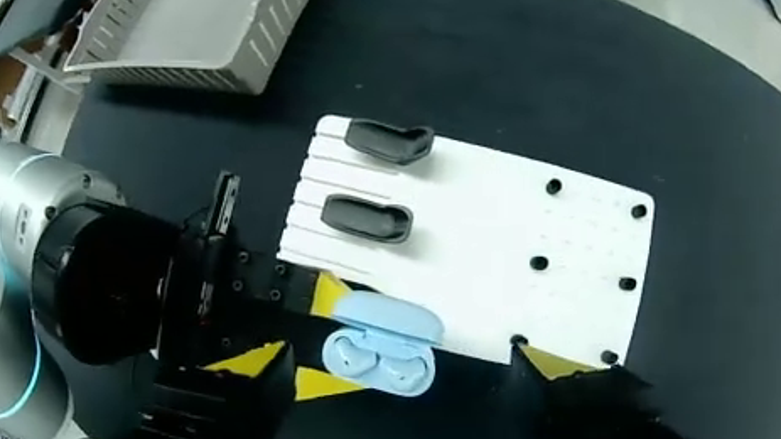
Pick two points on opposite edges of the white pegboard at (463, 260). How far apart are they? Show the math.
Physical size ≈ 15.6 cm
Endpoints: (442, 345), (491, 150)
Size in the image = √((491 − 442)² + (345 − 150)²) = 201 px
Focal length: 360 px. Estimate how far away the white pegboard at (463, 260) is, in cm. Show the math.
Distance from the camera = focal length × physical size / size in the image = 360 × 15.6 / 201 = 27.9 cm
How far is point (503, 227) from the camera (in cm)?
26.4
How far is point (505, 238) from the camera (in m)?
0.262
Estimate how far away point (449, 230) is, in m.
0.268
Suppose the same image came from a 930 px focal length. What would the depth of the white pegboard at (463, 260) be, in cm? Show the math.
Distance from the camera = focal length × physical size / size in the image = 930 × 15.6 / 201 = 72.2 cm
